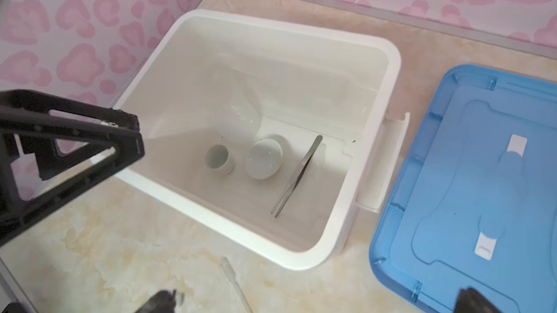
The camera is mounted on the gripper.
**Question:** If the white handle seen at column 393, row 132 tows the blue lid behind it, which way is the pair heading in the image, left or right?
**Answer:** Left.

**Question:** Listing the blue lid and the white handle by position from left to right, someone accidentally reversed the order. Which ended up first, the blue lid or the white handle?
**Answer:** The blue lid.

